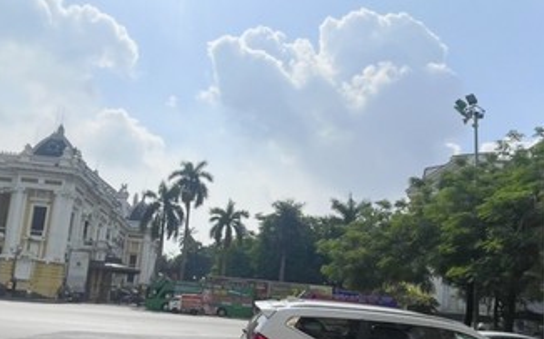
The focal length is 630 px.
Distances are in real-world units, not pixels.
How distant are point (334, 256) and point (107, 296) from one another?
3659 cm

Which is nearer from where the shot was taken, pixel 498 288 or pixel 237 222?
pixel 498 288

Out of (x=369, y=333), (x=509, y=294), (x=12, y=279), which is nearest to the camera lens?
(x=369, y=333)

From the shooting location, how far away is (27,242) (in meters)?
59.6

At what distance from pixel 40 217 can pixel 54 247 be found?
3.51 metres

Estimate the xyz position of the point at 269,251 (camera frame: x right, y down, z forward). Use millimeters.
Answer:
(-295, 9923, 75459)

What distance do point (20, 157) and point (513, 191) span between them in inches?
2083

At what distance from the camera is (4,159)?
62.2m

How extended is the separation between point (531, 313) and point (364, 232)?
11.1 meters

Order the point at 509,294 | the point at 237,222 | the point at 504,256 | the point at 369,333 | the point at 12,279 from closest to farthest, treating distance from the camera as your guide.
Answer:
the point at 369,333 → the point at 504,256 → the point at 509,294 → the point at 12,279 → the point at 237,222

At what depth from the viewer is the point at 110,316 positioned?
1356 inches

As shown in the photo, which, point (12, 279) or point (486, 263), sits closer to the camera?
point (486, 263)

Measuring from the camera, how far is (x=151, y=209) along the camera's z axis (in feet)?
245

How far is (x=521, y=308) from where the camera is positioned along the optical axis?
3374 cm

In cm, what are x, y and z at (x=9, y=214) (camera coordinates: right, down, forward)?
(-2546, 441, 6075)

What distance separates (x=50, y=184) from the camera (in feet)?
200

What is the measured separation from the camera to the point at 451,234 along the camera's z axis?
22256 millimetres

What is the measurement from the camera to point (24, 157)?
203 feet

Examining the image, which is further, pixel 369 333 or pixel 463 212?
pixel 463 212

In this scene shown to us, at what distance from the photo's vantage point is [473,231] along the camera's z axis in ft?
70.9

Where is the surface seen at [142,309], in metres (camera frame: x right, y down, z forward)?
(-10.75, 11.69, 51.95)

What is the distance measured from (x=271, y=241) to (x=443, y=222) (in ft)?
172

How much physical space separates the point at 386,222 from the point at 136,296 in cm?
3905
